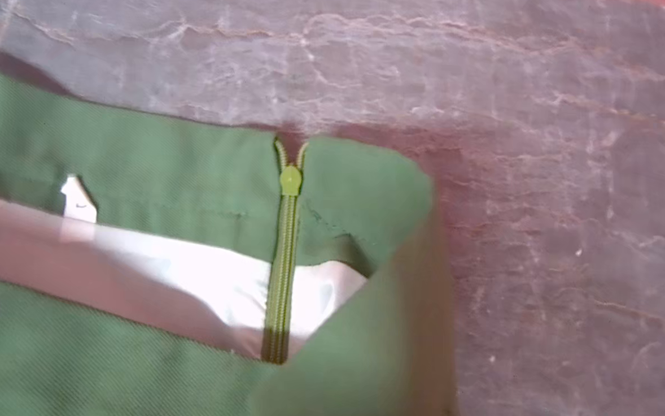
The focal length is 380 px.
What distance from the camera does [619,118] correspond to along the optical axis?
177mm

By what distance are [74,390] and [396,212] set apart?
122 mm

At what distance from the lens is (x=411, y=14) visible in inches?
7.52

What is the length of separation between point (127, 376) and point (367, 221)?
0.317 feet

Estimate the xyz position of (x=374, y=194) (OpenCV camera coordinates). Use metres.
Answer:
(0.018, -0.005, 0.152)

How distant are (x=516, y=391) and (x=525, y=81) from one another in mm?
138

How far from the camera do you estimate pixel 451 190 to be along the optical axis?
169mm

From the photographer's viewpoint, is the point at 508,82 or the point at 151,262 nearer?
the point at 151,262

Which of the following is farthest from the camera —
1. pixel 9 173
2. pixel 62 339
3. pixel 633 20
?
pixel 633 20

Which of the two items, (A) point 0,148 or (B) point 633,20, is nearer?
(A) point 0,148

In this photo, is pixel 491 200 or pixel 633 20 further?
pixel 633 20

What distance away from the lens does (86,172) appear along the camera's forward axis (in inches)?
6.52

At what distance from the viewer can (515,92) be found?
18.1cm

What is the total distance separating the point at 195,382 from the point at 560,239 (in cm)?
16.0

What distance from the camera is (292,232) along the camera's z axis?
0.157 m

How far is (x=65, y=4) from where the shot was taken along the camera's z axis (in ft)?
0.630

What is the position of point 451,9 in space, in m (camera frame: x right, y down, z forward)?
(0.062, -0.093, 0.192)

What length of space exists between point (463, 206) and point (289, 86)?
94mm

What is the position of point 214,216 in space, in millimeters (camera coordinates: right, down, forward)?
(-45, 4, 160)

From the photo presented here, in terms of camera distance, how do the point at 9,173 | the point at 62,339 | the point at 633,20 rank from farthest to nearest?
the point at 633,20 → the point at 9,173 → the point at 62,339

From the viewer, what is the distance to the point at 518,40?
18.8 cm

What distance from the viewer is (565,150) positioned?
0.568 ft

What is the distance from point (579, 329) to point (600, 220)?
0.050m
